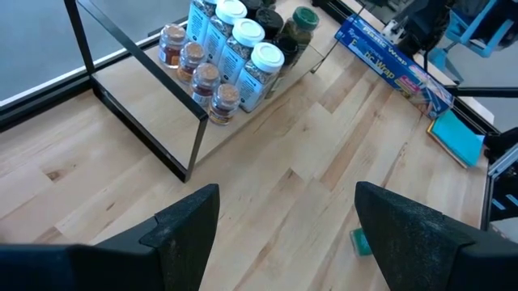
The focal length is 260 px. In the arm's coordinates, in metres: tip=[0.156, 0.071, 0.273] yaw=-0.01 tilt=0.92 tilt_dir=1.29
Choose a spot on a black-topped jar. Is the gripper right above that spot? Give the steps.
Black-topped jar: pixel (269, 18)
Where the gripper would land: (197, 266)
Error right in the picture: about 0.046 m
Error up in the picture: about 0.322 m
Picture right, in the arm's axes = (cos(yaw), sin(yaw)) = (cos(-0.01), sin(-0.01)) = (1.000, -0.010)
Picture up, in the arm's axes = (-sin(yaw), cos(yaw)) = (0.010, 1.000)
Move = error right * picture right + error up * picture up = 0.046 * (1.000, -0.010) + 0.322 * (0.010, 1.000) = (0.049, 0.322) m
New position = tip + move = (0.156, 0.071) + (0.049, 0.322) = (0.205, 0.393) m
Distance to move = sqrt(0.049^2 + 0.322^2) = 0.326 m
Lined up (within 0.02 m)? 0.326 >= 0.02, so no
